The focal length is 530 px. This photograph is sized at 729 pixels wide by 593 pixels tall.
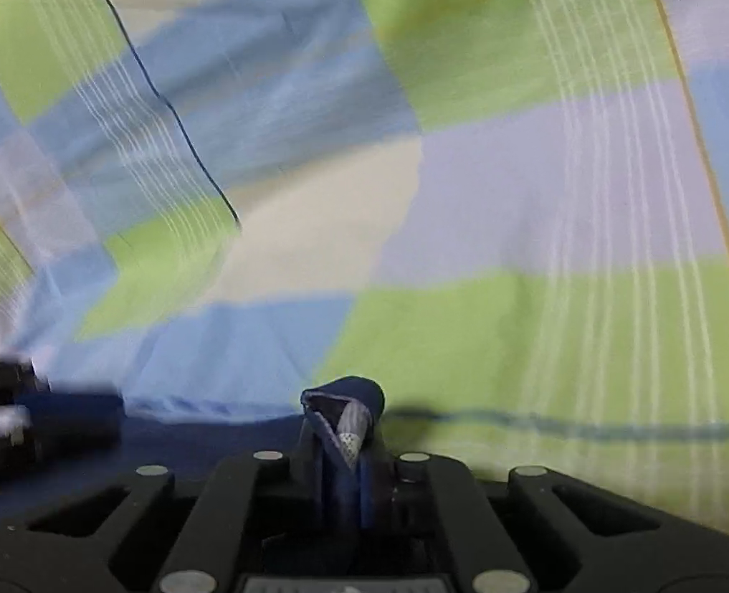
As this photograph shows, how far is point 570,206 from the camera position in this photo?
226 millimetres

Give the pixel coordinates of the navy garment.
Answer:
(344, 408)

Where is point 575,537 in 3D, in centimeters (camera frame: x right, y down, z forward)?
(2.9, 3.2, 6.4)

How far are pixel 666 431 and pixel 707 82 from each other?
20.8 centimetres

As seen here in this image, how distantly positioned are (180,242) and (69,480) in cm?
29.1

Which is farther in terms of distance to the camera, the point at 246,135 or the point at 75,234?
the point at 75,234

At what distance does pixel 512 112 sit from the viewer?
302mm

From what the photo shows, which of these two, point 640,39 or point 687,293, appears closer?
point 687,293

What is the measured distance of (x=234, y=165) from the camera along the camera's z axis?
39.6 cm

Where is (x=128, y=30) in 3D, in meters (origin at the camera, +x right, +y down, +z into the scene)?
(-0.173, -0.200, 0.342)

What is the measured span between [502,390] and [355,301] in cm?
10.6

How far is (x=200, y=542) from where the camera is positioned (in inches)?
2.55

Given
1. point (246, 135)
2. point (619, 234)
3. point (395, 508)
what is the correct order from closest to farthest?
point (395, 508) → point (619, 234) → point (246, 135)

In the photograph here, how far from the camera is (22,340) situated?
50.4 centimetres

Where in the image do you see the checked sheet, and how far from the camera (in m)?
(502, 164), 0.283 m

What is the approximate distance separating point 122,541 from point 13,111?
51.8cm

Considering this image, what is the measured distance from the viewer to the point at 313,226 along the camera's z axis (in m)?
0.350

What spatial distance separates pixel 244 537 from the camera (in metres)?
0.068

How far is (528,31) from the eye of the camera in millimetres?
274
